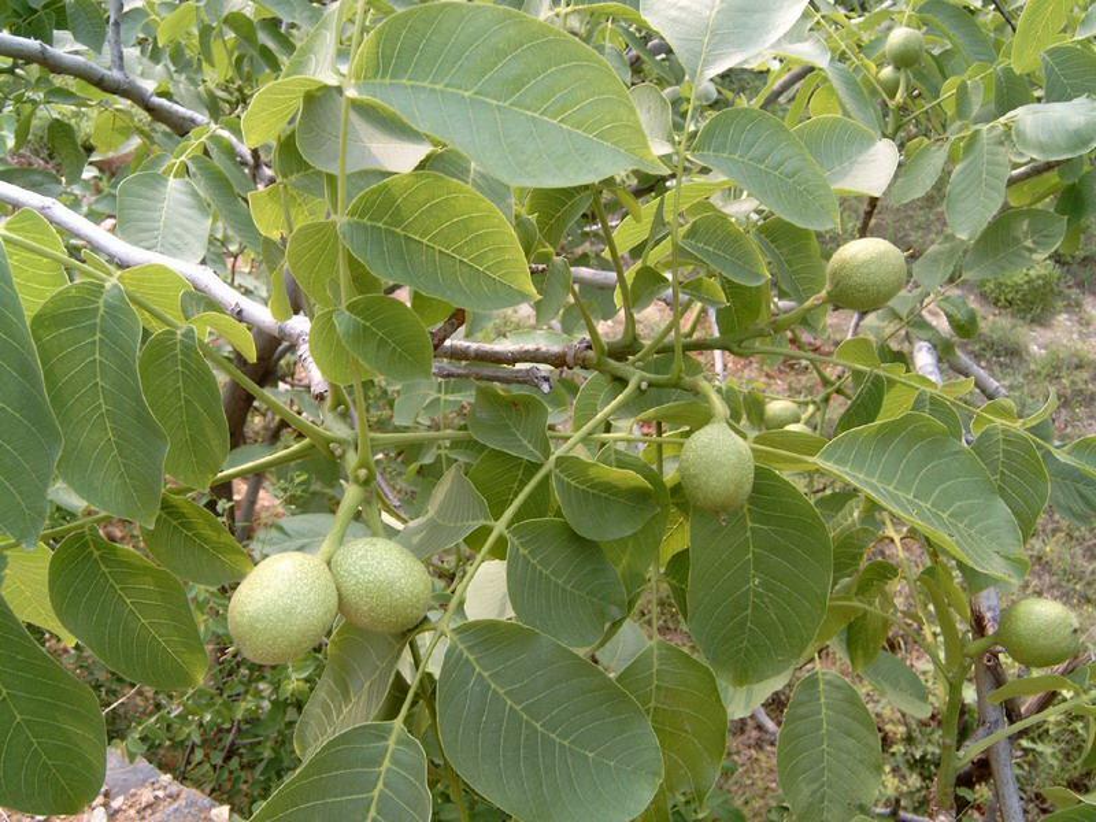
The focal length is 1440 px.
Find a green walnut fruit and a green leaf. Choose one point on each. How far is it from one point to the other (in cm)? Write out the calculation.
Green walnut fruit: at (282, 607), depth ≈ 50.9 cm
Green leaf: at (102, 399), depth ≈ 53.2 cm
Offset in the image plane ≈ 10.2 cm
Depth offset = 53.2 - 50.9 = 2.3 cm
Total distance = sqrt(offset in the image plane^2 + depth offset^2) = sqrt(10.2^2 + 2.3^2) = 10.5 cm
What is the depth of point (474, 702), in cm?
53.0
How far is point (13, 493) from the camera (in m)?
0.486
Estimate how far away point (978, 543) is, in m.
0.553
